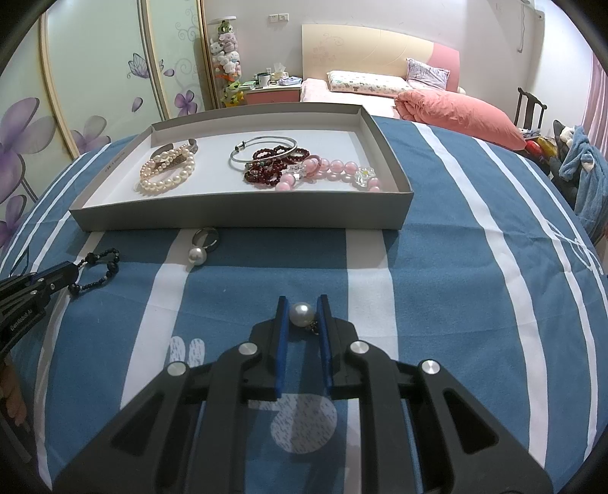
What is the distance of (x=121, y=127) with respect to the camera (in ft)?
2.78

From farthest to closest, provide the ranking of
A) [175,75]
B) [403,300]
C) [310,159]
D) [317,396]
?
1. [175,75]
2. [310,159]
3. [403,300]
4. [317,396]

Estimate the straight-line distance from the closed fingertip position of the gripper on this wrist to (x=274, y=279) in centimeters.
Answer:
2.8

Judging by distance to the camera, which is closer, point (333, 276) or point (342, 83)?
point (333, 276)

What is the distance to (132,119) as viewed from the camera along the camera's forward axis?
909mm

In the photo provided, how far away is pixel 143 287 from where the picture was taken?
0.14m

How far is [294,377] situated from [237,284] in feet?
0.21

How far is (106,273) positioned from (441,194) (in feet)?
1.02

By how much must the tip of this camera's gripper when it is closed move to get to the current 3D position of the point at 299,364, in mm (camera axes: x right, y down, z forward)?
(-3, 23, -21)

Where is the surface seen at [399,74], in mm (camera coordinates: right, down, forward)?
(849, -1531, 1507)

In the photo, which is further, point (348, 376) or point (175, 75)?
point (175, 75)

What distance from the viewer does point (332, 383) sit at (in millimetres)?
66

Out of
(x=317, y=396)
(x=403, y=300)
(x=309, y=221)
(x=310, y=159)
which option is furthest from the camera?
(x=310, y=159)

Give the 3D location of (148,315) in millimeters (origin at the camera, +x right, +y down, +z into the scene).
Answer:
(-101, 44, 123)

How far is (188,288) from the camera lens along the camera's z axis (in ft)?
0.45

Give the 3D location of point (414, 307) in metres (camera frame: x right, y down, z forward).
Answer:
(0.066, 0.036, 0.125)

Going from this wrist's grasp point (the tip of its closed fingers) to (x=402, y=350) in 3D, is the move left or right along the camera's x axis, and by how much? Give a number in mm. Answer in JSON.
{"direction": "right", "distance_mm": 53}

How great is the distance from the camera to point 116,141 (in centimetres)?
36.1

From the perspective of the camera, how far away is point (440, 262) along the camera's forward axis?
0.475 feet

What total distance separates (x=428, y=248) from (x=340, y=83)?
1700mm

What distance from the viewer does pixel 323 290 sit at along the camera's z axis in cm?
13.5

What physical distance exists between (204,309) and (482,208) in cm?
25.8

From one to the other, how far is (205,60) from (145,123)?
100.1 centimetres

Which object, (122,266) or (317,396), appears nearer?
(317,396)

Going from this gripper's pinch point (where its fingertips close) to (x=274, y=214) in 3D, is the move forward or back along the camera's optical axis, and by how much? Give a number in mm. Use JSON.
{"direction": "forward", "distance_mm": 23}

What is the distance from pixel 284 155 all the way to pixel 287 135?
71mm

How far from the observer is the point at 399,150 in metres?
0.25
